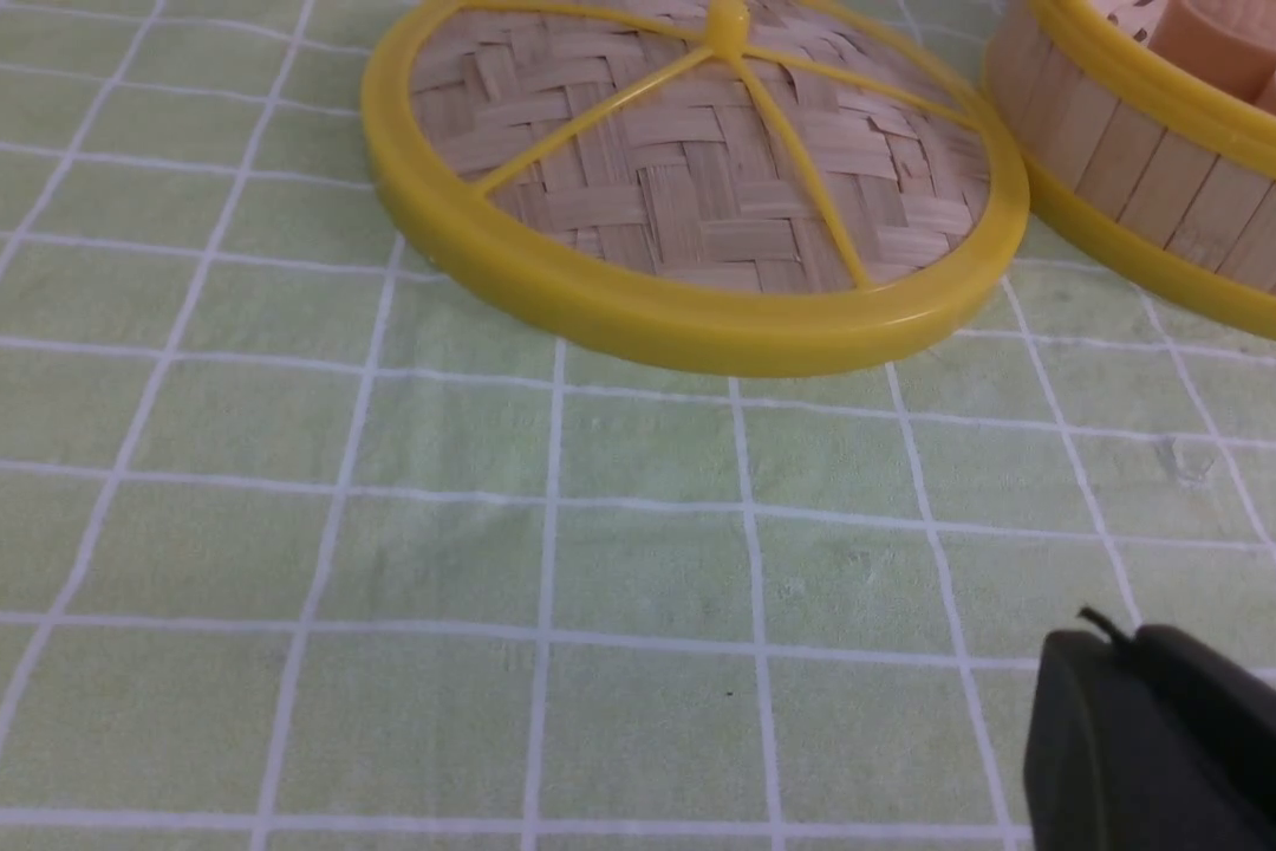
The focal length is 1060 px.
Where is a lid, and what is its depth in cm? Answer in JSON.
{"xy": [724, 143], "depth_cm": 31.9}
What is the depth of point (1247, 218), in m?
0.330
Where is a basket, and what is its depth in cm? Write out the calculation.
Position in the image: (1265, 222)
Endpoints: (1161, 296), (1269, 114)
Size in the image = √((1269 - 1161)² + (296 - 114)²) = 212 px
Physical size ≈ 6.4 cm
Depth = focal length × physical size / size in the image = 1060 × 6.4 / 212 = 32.0 cm
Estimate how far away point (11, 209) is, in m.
0.288
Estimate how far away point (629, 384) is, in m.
0.285
